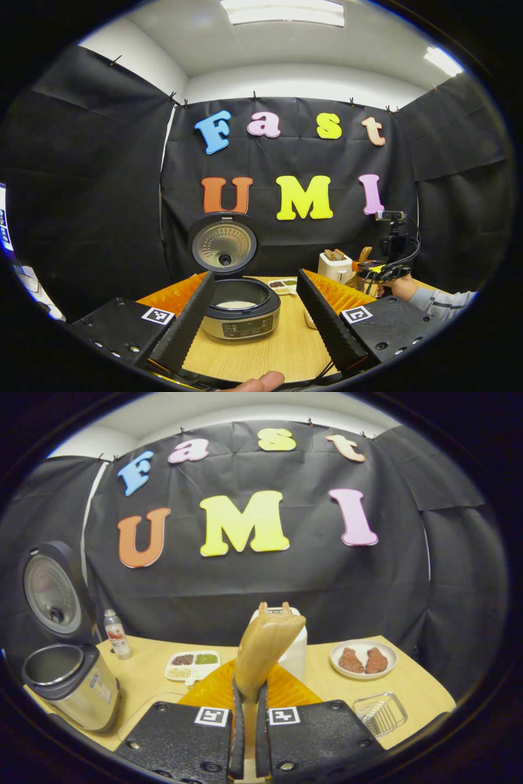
Need to know the nearer one: the plate near <363, 660> or the point at <372, 594>.
Options: the point at <372, 594> | the plate near <363, 660>
the plate near <363, 660>
Find the distance between the wooden spoon near <265, 650> and the white toaster near <297, 653>.
Options: 684 mm | 160 mm | 259 mm | 421 mm
259 mm
Of the small bottle near <115, 641> and the point at <196, 502>, is the latter farther from the camera?
Options: No | Yes
Yes
Depth estimate for the wooden spoon near <265, 650>, please.
Options: 141 mm | 88 mm
88 mm
